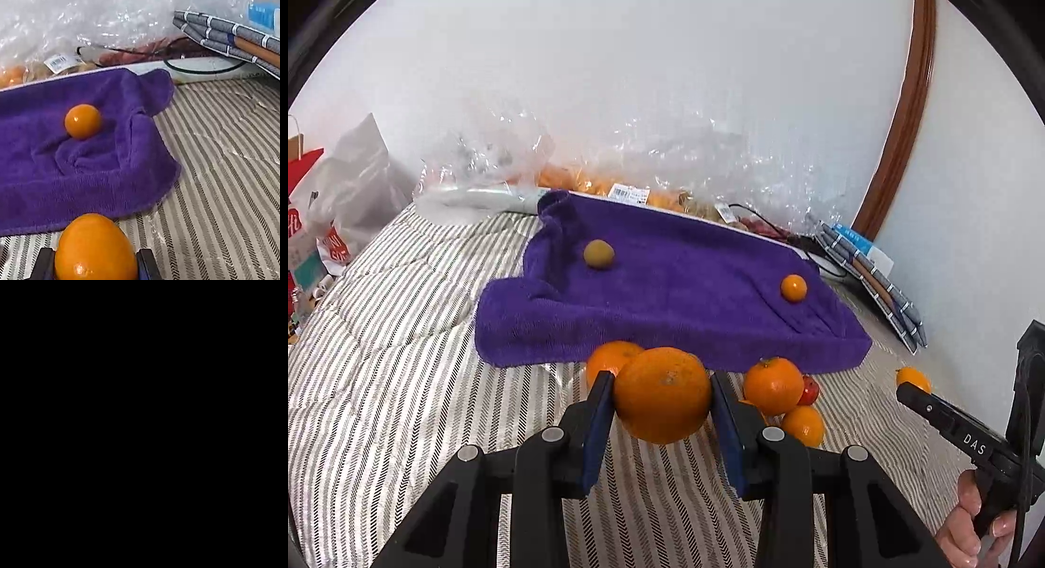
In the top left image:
### I'm curious how wide the small round orange at 83,121 is. [inches] Just the number.
1.4

